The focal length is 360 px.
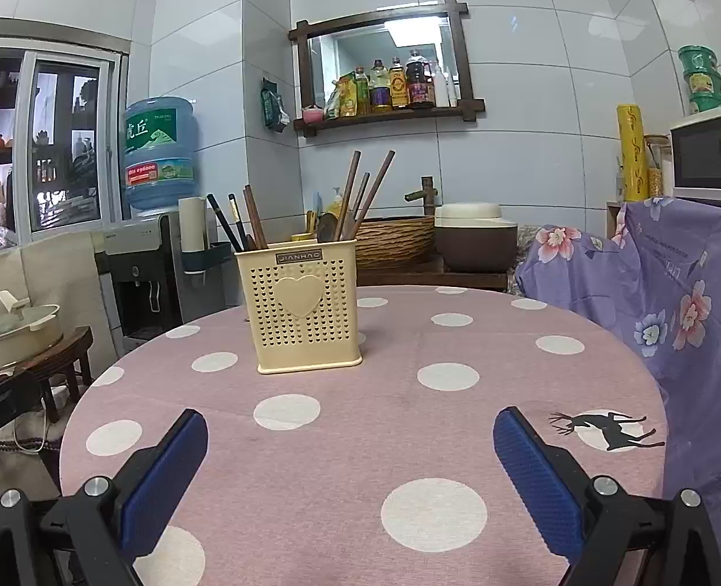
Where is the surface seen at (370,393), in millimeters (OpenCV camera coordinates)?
(10, 107, 368)

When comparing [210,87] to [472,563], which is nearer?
[472,563]

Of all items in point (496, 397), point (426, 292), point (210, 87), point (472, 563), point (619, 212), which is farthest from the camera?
point (210, 87)

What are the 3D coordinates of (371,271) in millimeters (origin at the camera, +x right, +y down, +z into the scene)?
(33, -63, 1050)

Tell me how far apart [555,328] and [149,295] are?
1.13 metres

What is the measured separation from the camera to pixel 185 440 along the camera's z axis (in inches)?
3.38

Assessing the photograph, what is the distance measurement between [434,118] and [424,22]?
46.0 centimetres

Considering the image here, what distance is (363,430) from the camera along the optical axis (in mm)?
304

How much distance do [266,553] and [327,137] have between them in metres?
1.49

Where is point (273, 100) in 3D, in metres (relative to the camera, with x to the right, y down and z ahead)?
(-0.314, -0.712, 1.149)

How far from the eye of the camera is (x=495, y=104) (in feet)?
3.89

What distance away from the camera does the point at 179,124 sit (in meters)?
0.99

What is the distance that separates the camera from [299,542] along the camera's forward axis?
0.595 feet

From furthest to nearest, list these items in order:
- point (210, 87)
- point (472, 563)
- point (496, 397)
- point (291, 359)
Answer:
1. point (210, 87)
2. point (291, 359)
3. point (496, 397)
4. point (472, 563)

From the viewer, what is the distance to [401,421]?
0.31 meters

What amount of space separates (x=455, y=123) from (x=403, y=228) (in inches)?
23.02

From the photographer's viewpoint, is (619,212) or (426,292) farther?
(619,212)

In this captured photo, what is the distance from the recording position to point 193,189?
1.12 m

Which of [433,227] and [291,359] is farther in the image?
[433,227]

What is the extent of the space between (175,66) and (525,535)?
1.64m

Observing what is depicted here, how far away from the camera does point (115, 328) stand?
3.529 feet

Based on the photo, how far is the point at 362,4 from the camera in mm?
1195

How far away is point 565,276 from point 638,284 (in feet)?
0.89
